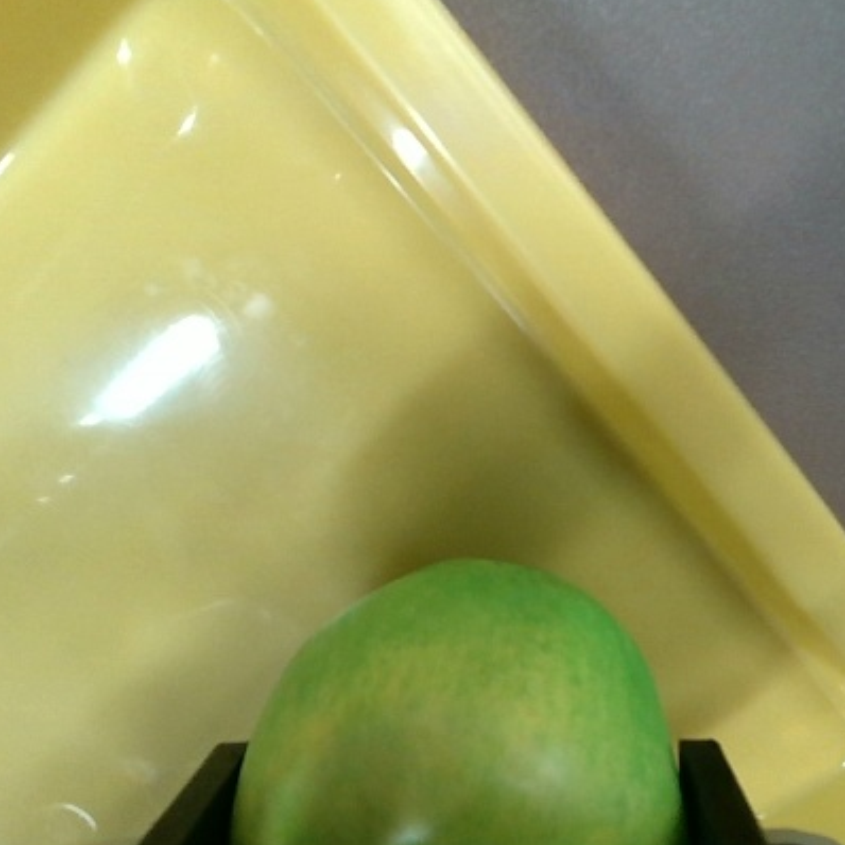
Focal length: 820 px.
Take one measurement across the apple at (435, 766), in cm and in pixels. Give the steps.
True size: about 7.0 cm
Edge pixels: (243, 766), (676, 766)
Size in the image = 676 - 243 = 433 px
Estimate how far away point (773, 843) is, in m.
0.114
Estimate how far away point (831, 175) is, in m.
0.147
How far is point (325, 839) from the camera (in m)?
0.116
